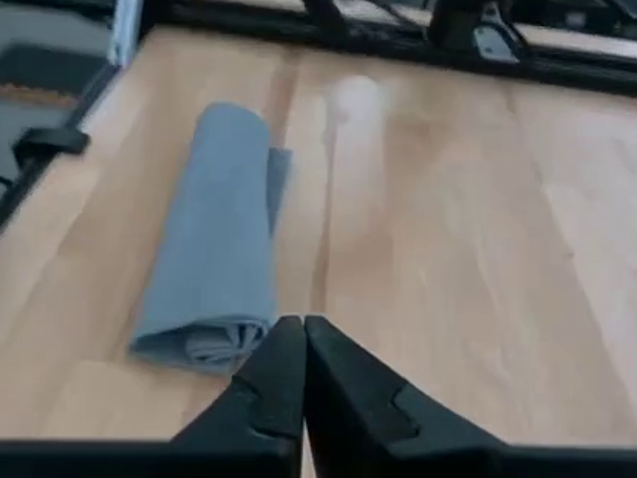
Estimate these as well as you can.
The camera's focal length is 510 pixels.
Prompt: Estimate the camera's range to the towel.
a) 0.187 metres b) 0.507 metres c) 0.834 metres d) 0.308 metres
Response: d)

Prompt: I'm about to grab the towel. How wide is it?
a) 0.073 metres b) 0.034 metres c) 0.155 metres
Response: a)

